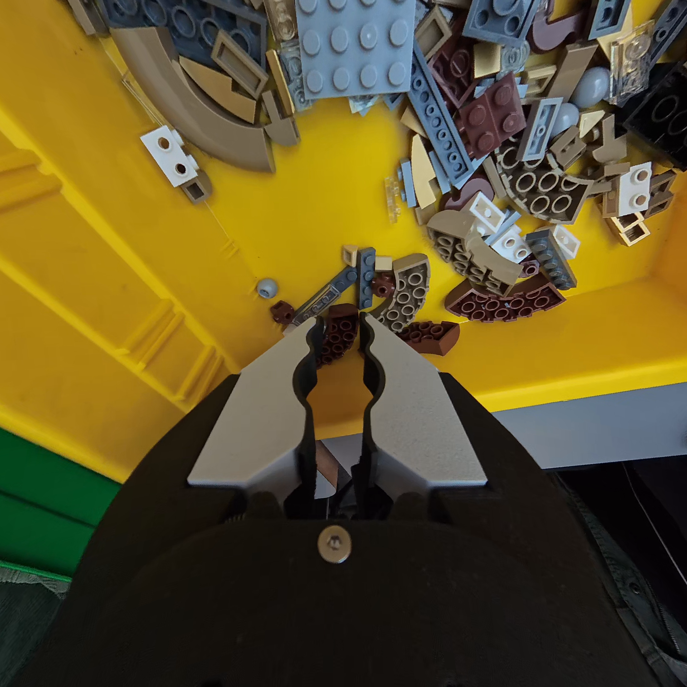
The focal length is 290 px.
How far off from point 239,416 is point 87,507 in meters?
0.17

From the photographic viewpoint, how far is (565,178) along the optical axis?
104 millimetres

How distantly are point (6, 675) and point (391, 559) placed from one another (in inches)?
26.88

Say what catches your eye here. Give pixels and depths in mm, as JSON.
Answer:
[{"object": "tan curved brick", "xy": [407, 293], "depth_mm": 140}, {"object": "dark reddish-brown curved brick", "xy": [336, 340], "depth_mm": 160}, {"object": "dark grey narrow plate", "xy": [366, 277], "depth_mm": 137}, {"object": "light grey studded plate", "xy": [356, 48], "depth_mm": 81}, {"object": "white two-hole brick", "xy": [169, 156], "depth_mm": 100}, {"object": "small grey ball", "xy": [267, 288], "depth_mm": 142}]

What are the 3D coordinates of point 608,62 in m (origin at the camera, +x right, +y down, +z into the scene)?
(0.081, -0.086, 0.088)

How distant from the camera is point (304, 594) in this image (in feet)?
0.15

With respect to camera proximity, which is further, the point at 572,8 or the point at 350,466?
the point at 350,466

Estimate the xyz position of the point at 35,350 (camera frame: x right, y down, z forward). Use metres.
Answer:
(-0.071, 0.002, 0.067)

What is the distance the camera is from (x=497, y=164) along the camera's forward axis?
0.10m

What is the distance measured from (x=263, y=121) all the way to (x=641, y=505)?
65.4 cm

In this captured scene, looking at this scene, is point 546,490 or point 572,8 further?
point 572,8

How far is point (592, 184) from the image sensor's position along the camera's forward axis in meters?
0.10

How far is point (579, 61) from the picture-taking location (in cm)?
8.5

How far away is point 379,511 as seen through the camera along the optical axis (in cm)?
24.9

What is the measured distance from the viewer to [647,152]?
100 mm

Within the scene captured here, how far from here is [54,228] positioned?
0.243ft

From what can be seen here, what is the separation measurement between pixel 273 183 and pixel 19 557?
21.3 centimetres

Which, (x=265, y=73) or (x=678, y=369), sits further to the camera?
(x=678, y=369)
